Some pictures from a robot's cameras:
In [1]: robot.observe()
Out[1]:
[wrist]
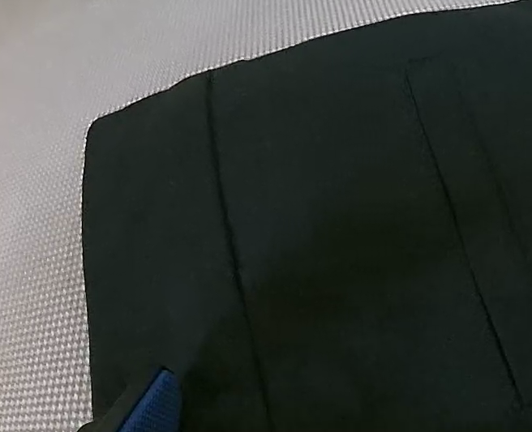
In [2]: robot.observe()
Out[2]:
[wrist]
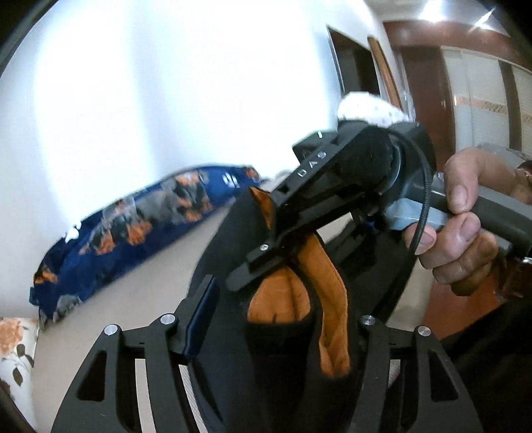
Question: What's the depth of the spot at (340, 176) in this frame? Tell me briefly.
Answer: It's 4.3 inches away.

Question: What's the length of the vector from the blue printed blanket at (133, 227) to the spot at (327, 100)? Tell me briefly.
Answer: Around 51.6 inches, point to point.

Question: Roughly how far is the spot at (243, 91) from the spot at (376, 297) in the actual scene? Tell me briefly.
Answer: Roughly 34.9 inches.

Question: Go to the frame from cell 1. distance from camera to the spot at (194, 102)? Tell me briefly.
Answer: Roughly 7.1 inches from the viewpoint.

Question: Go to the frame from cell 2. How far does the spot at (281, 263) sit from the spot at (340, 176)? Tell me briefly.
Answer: 2.5 inches or so.

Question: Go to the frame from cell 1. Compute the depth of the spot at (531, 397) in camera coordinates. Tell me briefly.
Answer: About 4.2 inches from the camera.

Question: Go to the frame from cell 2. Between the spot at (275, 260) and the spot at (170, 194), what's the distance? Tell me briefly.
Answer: It comes to 19.7 inches.

